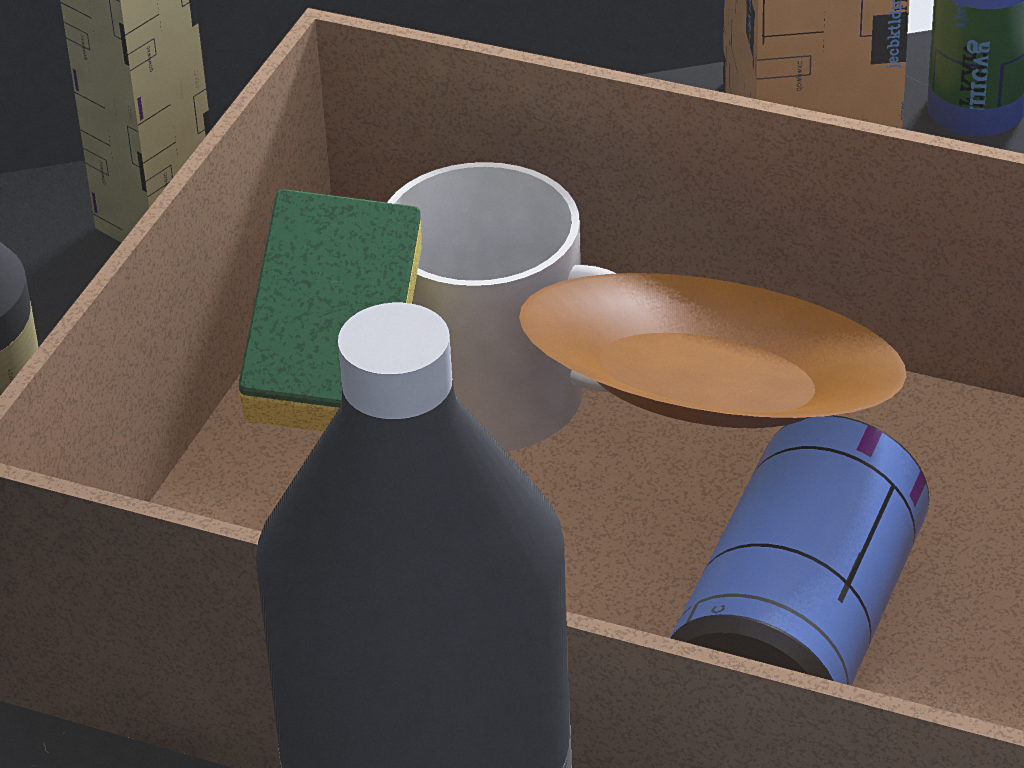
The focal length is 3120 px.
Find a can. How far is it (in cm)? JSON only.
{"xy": [811, 550], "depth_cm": 111.9}
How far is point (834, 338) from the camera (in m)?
1.200
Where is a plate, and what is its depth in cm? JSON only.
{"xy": [712, 349], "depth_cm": 119.5}
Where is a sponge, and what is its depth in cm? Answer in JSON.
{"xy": [317, 295], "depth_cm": 117.3}
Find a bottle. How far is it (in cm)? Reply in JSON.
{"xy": [413, 577], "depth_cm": 85.0}
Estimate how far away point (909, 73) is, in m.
1.456
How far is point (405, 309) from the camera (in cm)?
84.6
